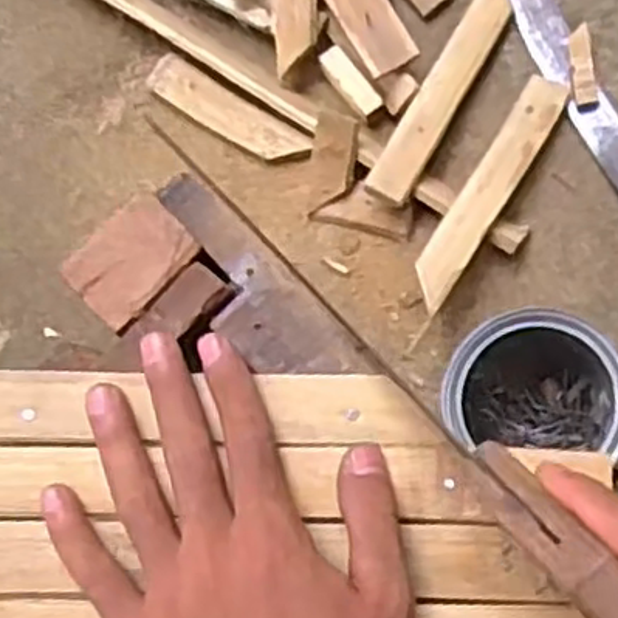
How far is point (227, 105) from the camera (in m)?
0.696
